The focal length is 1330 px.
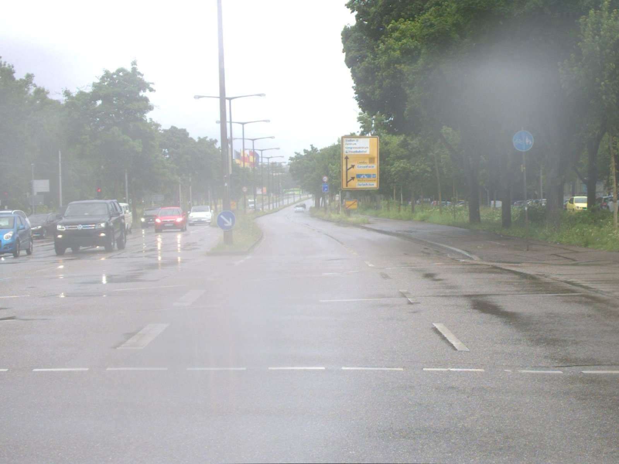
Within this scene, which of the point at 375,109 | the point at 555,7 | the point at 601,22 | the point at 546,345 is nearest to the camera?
the point at 546,345

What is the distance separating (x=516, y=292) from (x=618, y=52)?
1812 cm

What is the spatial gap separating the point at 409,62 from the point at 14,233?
64.9 feet

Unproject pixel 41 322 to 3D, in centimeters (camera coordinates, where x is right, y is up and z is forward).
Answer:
(-336, -113, 1663)

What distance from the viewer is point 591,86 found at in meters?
39.1

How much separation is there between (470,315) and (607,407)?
7.08 m

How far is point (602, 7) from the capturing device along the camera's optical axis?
140ft

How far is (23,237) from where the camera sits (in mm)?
44272

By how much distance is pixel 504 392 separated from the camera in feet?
34.8

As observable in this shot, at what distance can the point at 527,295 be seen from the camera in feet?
65.2

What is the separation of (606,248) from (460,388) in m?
27.0

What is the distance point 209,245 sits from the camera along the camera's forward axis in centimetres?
3968

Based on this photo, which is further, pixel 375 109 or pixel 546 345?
pixel 375 109

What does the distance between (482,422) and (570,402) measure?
3.54ft

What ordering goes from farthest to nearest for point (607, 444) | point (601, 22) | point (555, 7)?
1. point (555, 7)
2. point (601, 22)
3. point (607, 444)

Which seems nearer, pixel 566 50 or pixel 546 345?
pixel 546 345

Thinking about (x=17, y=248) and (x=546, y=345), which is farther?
(x=17, y=248)

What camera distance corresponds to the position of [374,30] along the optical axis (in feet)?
217

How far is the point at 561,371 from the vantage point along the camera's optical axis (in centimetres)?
1182

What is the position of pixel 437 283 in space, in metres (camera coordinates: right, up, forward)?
(2.26, -0.90, 23.35)

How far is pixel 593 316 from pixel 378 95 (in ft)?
162

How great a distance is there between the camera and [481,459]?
26.0 feet

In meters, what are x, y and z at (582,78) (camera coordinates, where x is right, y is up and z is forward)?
(8.10, 4.51, 39.15)
